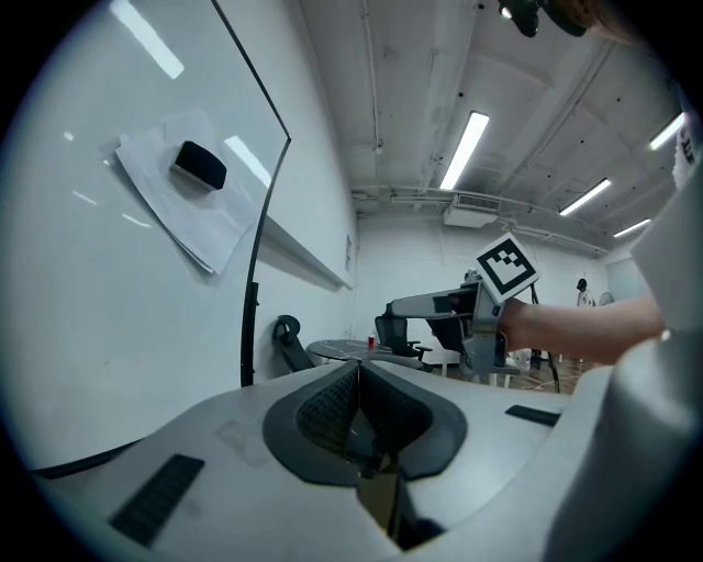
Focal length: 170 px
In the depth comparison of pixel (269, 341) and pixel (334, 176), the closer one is pixel (269, 341).
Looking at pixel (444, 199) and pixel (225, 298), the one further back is pixel (444, 199).
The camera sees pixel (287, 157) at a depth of 0.73 m.
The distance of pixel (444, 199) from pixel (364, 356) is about 2.97 m.
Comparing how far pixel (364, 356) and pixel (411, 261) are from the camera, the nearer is pixel (364, 356).
